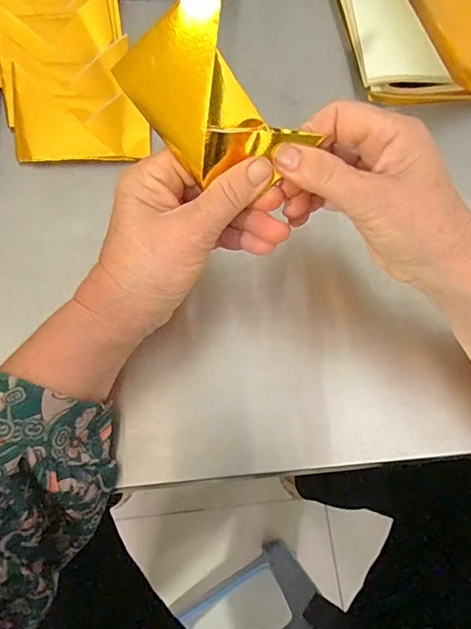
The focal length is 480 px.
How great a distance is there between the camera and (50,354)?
242 mm

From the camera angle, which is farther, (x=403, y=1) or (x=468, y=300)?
(x=403, y=1)

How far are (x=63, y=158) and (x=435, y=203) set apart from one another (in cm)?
27.0

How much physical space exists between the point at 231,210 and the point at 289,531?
0.867m

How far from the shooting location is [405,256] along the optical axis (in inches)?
10.21

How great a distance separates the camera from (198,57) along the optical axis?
0.238 m

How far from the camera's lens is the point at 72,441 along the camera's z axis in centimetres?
25.2

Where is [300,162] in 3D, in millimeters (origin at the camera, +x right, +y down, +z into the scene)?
(35, -82, 262)

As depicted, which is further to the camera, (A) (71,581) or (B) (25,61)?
(A) (71,581)

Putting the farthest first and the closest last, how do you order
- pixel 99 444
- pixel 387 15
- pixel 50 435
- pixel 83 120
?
pixel 387 15, pixel 83 120, pixel 99 444, pixel 50 435

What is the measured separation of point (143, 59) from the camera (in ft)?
0.790

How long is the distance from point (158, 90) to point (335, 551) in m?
0.943

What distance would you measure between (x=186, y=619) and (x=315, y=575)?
0.850 feet

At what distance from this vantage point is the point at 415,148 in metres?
0.257

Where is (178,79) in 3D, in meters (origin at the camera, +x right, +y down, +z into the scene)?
(-0.029, -0.119, 0.244)

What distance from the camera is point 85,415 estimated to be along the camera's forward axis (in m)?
0.252

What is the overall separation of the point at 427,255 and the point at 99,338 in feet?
0.586

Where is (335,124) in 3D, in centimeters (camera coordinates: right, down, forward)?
(5.6, -10.6, 27.2)

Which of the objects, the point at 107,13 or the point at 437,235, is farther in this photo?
the point at 107,13

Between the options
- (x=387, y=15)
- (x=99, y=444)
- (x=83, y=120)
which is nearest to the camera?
(x=99, y=444)

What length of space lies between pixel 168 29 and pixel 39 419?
202 millimetres

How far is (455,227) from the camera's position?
0.255 metres

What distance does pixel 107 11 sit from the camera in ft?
1.313
